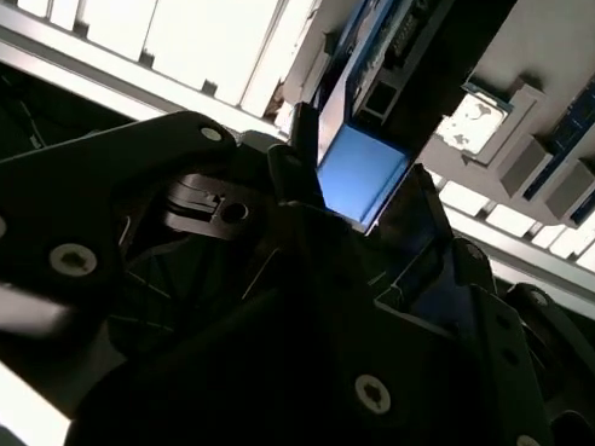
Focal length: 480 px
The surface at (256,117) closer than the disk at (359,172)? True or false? false
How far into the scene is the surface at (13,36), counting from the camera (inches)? roughly 11.1 in
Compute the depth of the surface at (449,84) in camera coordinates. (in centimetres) roughly 12.1 cm
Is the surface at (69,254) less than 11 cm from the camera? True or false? true
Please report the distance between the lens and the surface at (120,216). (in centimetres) roughly 8.4 cm
